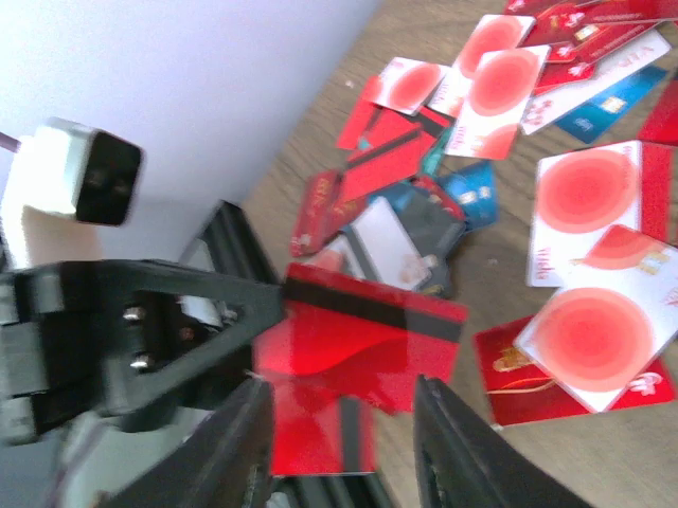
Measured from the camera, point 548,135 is 10.6 inches away.
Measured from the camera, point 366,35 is 18.9 inches away.
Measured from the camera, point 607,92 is 9.8 inches away.
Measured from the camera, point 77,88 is 18.2 inches away.
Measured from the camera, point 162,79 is 19.4 inches away.
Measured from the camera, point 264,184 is 20.8 inches away.
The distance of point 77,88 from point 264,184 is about 9.2 inches.
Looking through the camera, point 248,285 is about 7.2 inches away.
